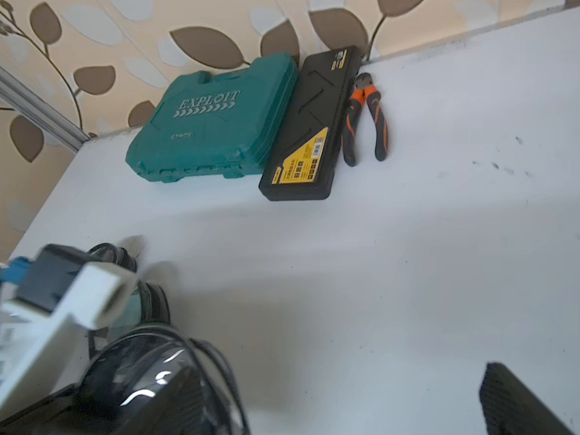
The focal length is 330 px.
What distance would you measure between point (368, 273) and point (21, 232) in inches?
28.94

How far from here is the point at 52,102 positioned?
733 millimetres

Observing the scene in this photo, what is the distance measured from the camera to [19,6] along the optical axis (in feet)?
1.859

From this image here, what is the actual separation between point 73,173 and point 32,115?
0.464 feet

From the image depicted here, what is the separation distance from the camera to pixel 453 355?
0.253m

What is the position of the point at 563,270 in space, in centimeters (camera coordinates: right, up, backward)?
(22.0, -4.0, -24.1)

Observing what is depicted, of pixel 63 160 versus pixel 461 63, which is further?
pixel 63 160

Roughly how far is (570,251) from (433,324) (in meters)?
0.125

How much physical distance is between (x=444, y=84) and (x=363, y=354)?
1.051 feet

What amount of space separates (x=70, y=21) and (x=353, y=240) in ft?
1.869

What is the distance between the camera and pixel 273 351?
12.95 inches

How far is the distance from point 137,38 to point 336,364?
562mm

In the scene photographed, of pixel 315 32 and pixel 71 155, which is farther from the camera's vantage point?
pixel 71 155

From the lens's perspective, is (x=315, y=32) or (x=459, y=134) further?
(x=315, y=32)

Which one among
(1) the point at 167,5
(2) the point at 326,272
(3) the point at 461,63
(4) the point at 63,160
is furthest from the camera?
(4) the point at 63,160

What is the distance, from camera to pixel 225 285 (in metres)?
0.397

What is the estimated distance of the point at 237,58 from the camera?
0.559 metres

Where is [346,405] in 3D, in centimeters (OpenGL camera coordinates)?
(4.8, -14.3, -27.5)

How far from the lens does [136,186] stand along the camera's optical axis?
0.602m

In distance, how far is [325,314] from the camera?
1.053 ft

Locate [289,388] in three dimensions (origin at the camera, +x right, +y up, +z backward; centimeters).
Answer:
(0.2, -14.1, -30.5)

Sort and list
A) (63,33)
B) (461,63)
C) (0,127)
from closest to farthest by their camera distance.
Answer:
1. (461,63)
2. (63,33)
3. (0,127)

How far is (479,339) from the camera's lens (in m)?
0.249
